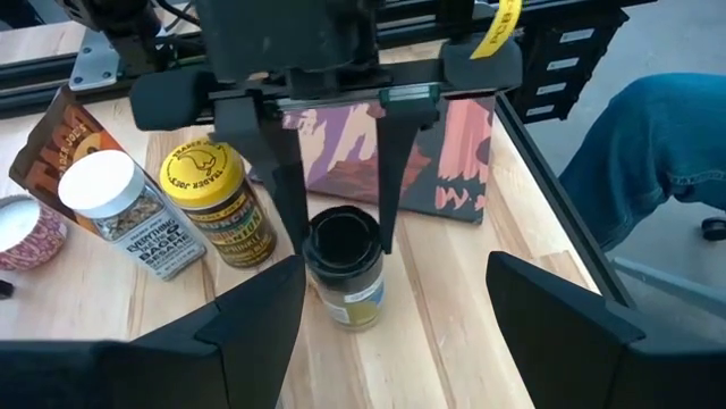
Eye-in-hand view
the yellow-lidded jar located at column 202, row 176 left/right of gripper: left
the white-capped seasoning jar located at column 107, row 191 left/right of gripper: left
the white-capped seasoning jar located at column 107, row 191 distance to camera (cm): 21.8
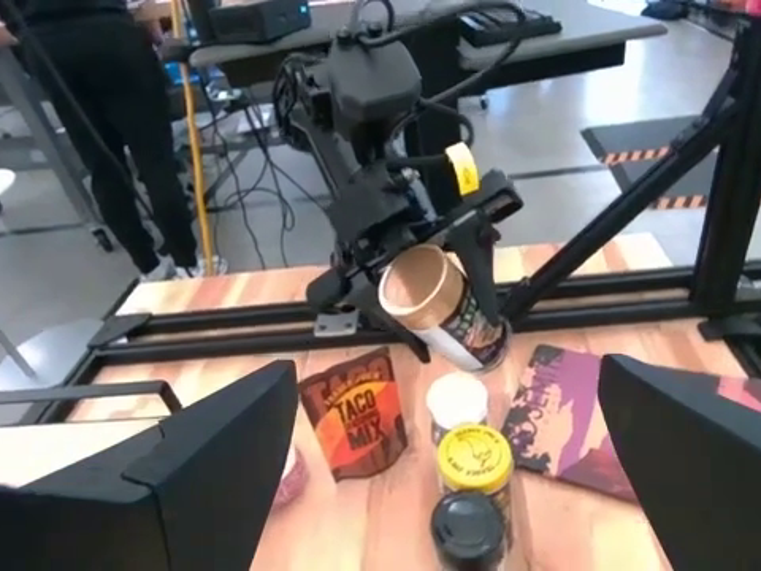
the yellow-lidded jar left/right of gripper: right
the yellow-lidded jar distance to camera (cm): 34.0
